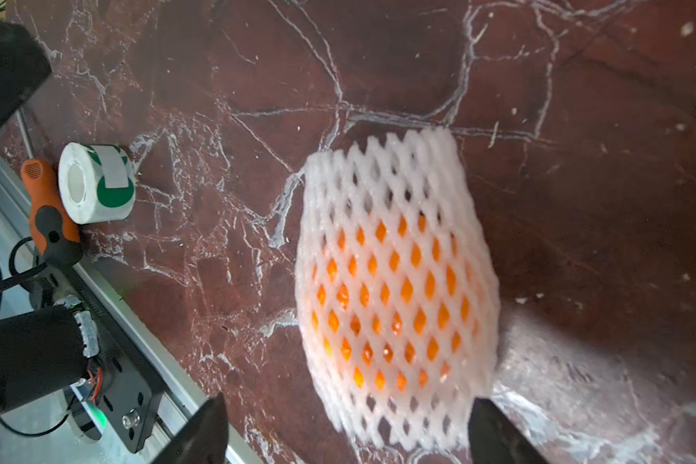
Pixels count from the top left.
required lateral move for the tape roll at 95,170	left
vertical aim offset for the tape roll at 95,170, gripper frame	0.6 centimeters up
